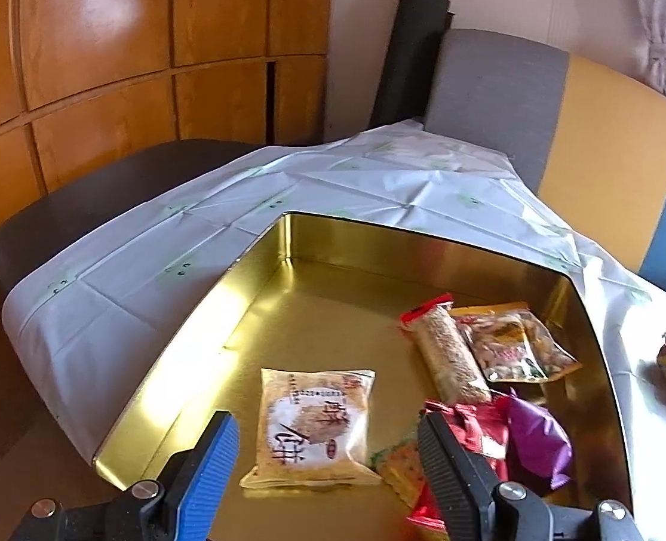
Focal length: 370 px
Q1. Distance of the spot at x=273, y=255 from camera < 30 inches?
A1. Yes.

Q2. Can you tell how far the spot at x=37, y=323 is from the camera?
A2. About 10.5 inches.

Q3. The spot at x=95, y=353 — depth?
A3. About 9.7 inches.

